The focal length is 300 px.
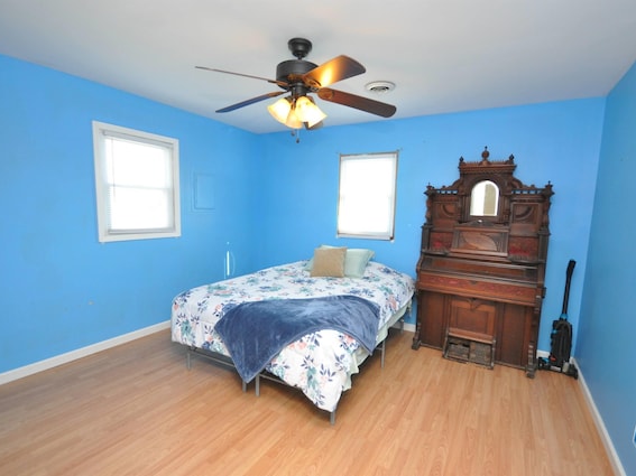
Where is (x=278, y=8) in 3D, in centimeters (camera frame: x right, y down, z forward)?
(-21, -128, 168)

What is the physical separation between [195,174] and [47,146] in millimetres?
1405

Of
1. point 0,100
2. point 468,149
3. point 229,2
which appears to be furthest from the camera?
point 468,149

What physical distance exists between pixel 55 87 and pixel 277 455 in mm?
3341

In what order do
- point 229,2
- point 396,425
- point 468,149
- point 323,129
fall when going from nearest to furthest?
1. point 229,2
2. point 396,425
3. point 468,149
4. point 323,129

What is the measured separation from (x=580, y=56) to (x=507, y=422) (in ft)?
8.51

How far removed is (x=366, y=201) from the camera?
3.88 m

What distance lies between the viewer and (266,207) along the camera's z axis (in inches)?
185

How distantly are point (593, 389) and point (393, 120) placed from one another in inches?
125

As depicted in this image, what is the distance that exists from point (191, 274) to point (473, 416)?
132 inches

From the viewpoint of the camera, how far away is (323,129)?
4090 mm

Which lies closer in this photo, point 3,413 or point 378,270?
point 3,413

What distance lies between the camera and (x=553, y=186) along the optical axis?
2838 millimetres

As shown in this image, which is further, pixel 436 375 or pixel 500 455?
pixel 436 375

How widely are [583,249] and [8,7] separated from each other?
4.64m

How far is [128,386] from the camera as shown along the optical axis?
2467 mm

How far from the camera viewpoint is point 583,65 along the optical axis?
2089mm

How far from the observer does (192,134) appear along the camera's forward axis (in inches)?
147

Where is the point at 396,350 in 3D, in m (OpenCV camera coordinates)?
(0.85, 1.20, 3.16)

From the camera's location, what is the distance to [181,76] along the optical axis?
2648 millimetres

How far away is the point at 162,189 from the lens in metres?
3.53

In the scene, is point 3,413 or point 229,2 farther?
point 3,413

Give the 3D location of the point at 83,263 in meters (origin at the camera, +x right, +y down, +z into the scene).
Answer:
(-2.17, 0.24, 2.90)
